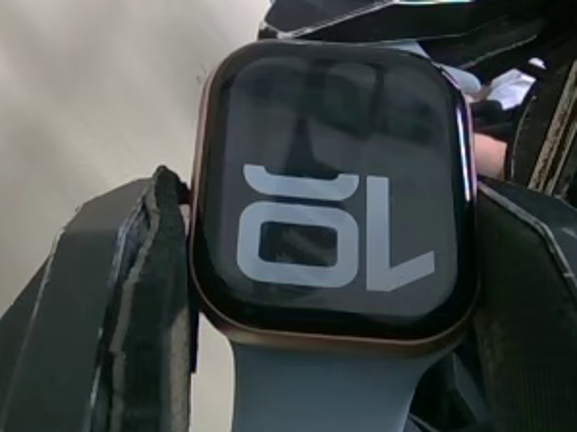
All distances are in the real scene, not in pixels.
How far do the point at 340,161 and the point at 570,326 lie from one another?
0.116 ft

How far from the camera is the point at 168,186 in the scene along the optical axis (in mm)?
96

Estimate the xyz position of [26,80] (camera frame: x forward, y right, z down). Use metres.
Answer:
(0.159, -0.057, -0.029)

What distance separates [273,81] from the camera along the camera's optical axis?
9.7 centimetres

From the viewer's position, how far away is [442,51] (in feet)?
0.37

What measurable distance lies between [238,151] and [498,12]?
53 mm

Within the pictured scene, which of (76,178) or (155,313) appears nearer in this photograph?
(155,313)

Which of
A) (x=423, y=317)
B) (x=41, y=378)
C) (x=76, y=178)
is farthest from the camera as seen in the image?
(x=76, y=178)

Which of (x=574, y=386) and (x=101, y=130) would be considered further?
(x=101, y=130)

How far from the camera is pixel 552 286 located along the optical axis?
72 mm

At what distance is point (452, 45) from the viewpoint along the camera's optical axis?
0.11 meters

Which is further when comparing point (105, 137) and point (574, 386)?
point (105, 137)

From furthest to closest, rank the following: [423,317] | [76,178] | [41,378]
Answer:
[76,178] > [423,317] > [41,378]

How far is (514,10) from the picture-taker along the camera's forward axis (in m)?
0.12

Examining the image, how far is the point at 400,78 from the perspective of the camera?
0.323 ft

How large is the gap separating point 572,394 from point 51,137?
0.411ft

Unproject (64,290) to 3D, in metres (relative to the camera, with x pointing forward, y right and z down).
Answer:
(0.068, -0.020, 0.007)

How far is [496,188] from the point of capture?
95mm

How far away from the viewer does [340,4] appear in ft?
0.35

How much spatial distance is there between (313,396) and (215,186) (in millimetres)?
27

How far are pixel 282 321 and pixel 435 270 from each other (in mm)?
18

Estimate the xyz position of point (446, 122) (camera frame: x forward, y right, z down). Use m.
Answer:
(0.096, 0.020, -0.012)
